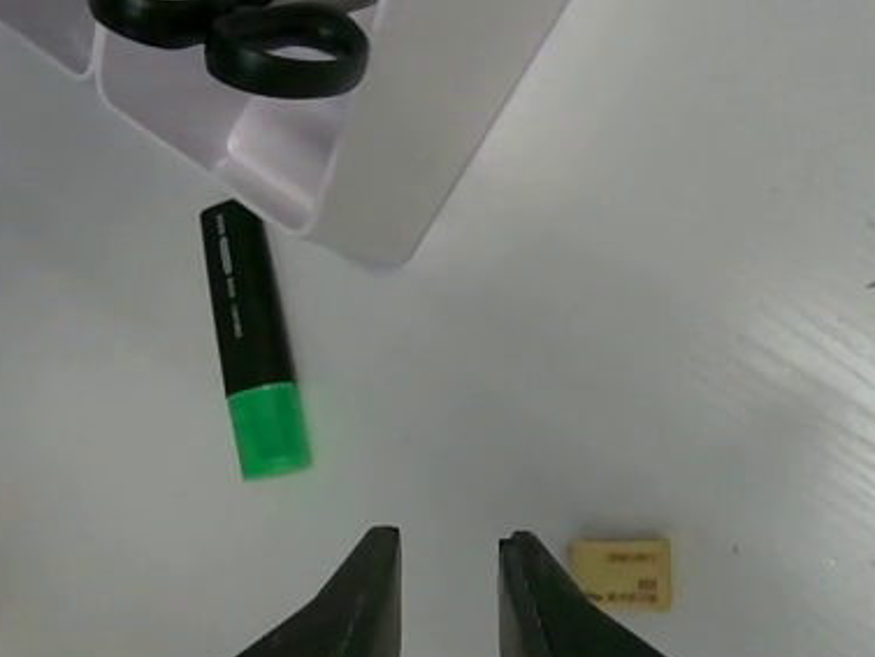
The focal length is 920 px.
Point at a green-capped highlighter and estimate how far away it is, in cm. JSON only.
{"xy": [258, 379], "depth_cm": 33.0}
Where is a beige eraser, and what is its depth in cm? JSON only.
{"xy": [620, 572], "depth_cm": 28.9}
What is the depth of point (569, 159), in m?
0.31
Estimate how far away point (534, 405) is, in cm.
31.1
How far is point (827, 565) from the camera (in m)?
0.28
